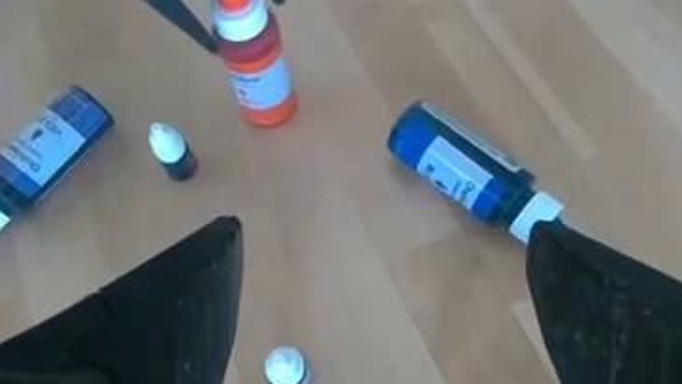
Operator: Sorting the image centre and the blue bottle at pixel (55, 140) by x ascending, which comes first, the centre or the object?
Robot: the object
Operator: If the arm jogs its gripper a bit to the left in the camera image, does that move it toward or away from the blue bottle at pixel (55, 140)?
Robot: toward
